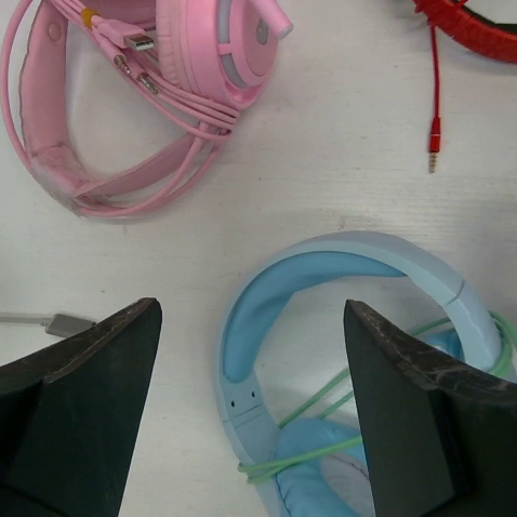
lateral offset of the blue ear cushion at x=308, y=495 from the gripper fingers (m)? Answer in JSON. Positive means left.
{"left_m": -0.033}
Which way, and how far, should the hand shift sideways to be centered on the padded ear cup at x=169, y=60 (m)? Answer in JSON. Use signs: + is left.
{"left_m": 0.051}
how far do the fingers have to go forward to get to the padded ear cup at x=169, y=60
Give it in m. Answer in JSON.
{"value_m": 0.160}
